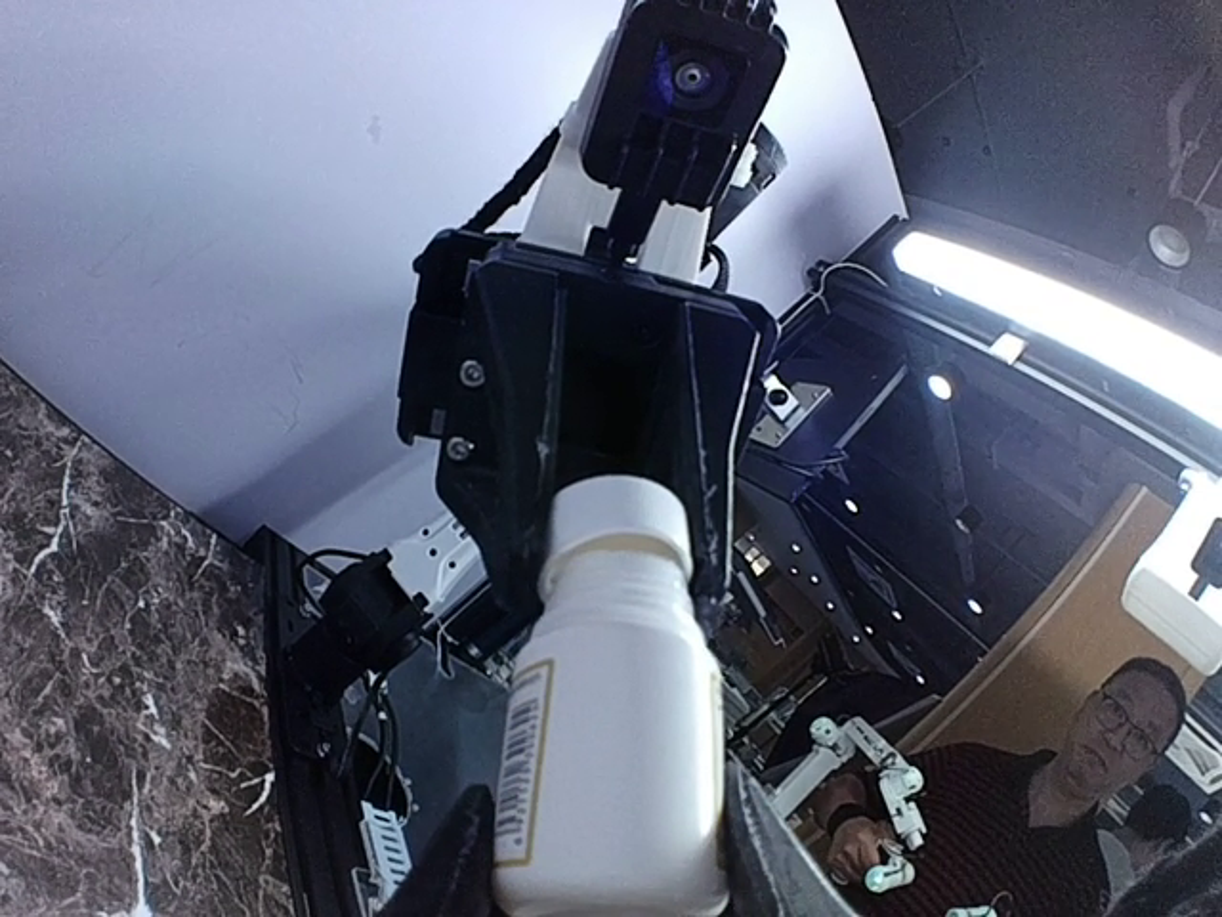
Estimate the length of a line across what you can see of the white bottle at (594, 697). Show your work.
Actual size ≈ 3.1 cm
Opposite edges: (512, 697), (720, 697)
Size in the image = 720 − 512 = 208 px
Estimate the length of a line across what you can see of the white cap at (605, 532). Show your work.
Actual size ≈ 2.4 cm
Opposite edges: (550, 541), (686, 521)
Size in the image = √((686 − 550)² + (541 − 521)²) = 137 px
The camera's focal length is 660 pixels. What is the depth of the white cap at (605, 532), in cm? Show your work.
Depth = focal length × actual size / size in the image = 660 × 2.4 / 137 = 11.6 cm
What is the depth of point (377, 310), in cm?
63.8
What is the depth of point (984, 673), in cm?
204.4
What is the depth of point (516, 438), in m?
0.12
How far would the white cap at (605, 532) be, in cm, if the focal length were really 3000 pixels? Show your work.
Depth = focal length × actual size / size in the image = 3000 × 2.4 / 137 = 52.6 cm
